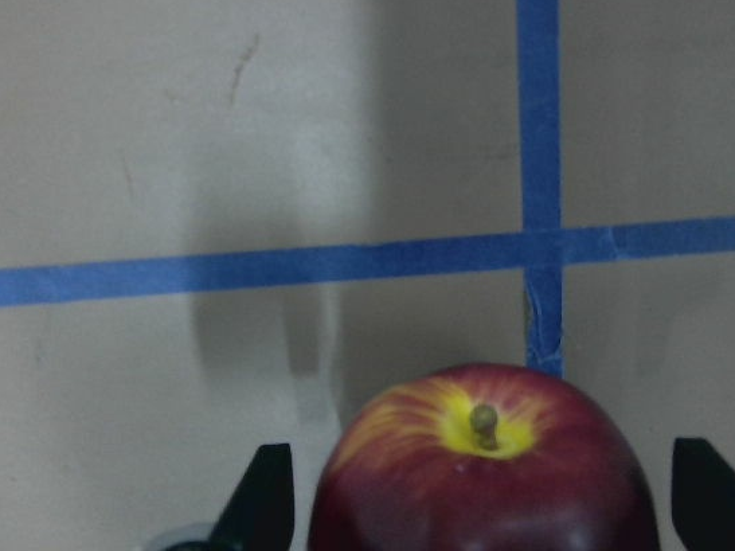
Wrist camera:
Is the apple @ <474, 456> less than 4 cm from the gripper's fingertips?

yes

